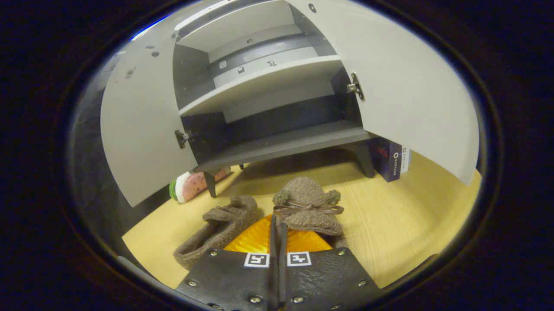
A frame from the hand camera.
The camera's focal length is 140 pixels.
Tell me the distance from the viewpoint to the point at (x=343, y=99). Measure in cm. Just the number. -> 37.8
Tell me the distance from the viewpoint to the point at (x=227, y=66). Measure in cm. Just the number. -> 49.9
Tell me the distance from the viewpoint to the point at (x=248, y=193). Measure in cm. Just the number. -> 38.1
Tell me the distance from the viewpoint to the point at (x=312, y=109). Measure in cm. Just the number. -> 50.8
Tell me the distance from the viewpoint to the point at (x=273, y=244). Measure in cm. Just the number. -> 8.4
